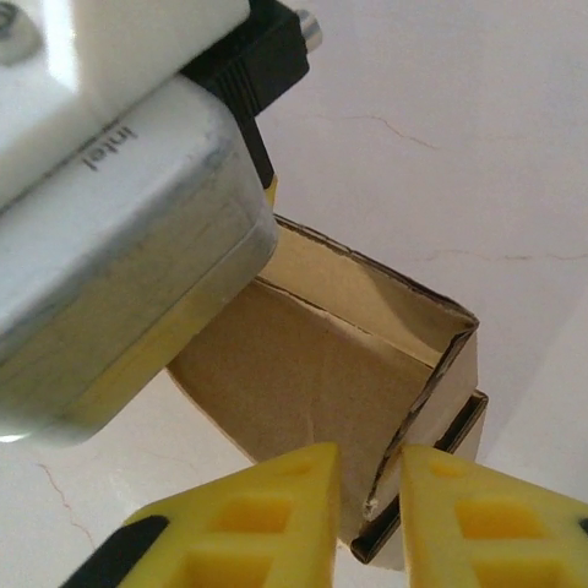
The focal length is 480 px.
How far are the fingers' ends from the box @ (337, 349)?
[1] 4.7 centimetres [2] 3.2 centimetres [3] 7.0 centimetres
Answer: [1] 4.7 centimetres
